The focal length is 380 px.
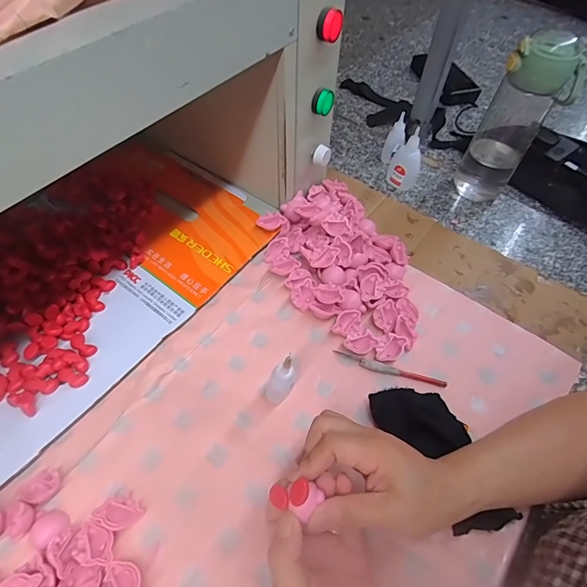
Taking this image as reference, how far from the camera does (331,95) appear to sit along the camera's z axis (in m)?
0.430

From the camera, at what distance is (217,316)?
0.436 metres

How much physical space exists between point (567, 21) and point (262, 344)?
36.76 inches

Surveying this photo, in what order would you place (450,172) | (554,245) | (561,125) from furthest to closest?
1. (561,125)
2. (450,172)
3. (554,245)

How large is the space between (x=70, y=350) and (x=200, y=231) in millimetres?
203

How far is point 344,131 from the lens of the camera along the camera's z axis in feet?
2.112

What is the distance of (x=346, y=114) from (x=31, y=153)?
57.5 centimetres

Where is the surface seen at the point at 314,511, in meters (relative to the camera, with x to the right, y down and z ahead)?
(0.014, 0.150, 0.260)

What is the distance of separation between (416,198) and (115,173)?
1.423ft

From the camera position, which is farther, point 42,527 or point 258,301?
point 258,301

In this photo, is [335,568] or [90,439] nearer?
[335,568]

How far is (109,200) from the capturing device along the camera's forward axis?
0.491 meters

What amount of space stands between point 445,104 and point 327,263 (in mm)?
449

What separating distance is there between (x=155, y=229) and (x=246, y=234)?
117mm

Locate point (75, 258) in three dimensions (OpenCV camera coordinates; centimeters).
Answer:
(-25.1, -4.0, 43.4)

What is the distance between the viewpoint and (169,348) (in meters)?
0.409

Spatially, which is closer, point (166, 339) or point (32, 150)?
point (32, 150)

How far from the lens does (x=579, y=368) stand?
409mm

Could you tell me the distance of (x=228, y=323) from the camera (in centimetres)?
43.1

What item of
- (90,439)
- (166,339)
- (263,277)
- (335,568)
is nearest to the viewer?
(335,568)

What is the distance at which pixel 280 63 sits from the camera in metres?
0.356

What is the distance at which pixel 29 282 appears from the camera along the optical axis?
1.358 ft

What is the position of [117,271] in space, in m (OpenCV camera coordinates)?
(-0.212, -0.026, 0.454)
